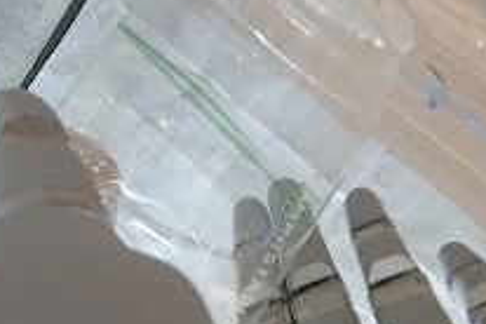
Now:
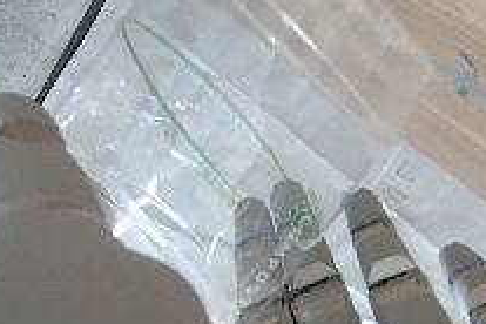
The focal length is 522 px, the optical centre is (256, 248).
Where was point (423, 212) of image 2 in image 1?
[402, 218]
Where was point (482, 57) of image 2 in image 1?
[449, 71]
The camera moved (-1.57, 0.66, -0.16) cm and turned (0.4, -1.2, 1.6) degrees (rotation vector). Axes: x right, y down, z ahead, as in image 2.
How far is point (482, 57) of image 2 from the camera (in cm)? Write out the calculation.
Same point in image 1: (449, 71)
Lens distortion: small, but non-square pixels can throw off triangulation
Depth ≈ 30.4 cm
